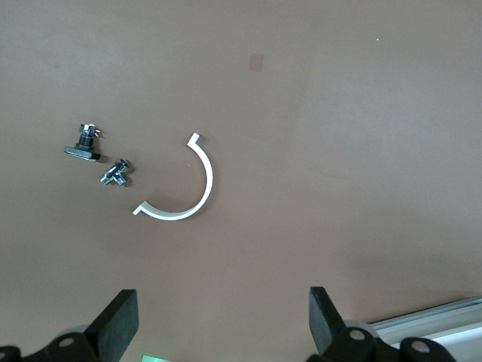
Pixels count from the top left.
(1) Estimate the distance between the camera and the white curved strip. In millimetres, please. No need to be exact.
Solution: About 562 mm from the camera.
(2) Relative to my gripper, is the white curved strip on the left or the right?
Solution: I'm going with left.
